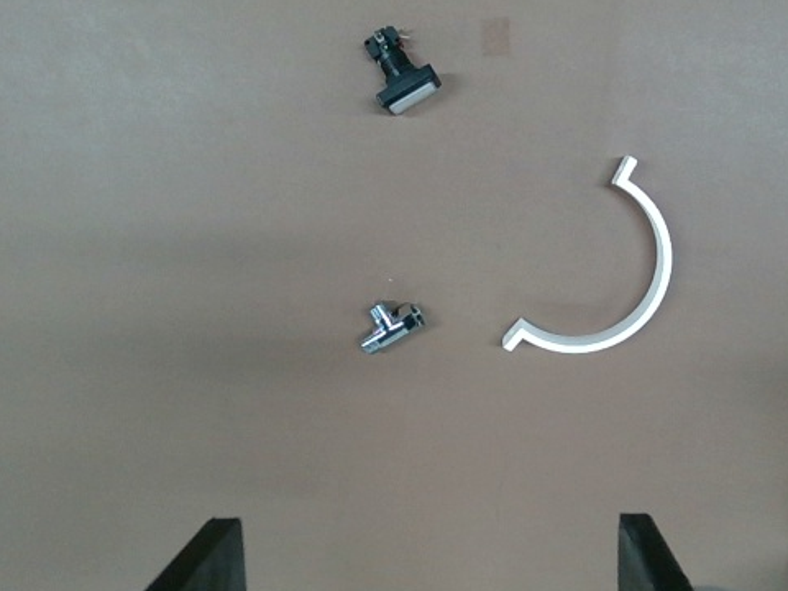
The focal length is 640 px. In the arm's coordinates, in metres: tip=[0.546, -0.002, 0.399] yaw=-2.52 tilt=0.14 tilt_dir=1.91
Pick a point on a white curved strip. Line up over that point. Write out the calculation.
White curved strip: pixel (522, 330)
Going straight down, the gripper lands at: (480, 257)
Gap right in the picture ~ 0.036 m
Gap up in the picture ~ -0.063 m
Picture right, in the arm's axes = (cos(yaw), sin(yaw)) = (cos(-2.52), sin(-2.52)) = (-0.813, -0.582)
Picture up, in the arm's axes = (-sin(yaw), cos(yaw)) = (0.582, -0.813)
Move = gap right * picture right + gap up * picture up = 0.036 * (-0.813, -0.582) + (-0.063) * (0.582, -0.813) = (-0.066, 0.030) m
Goal = tip + move = (0.546, -0.002) + (-0.066, 0.030) = (0.480, 0.028) m
Distance to move = sqrt((-0.066)**2 + 0.030**2) = 0.072 m
Lined up to begin with (within 0.02 m)? 0.072 >= 0.02, so no
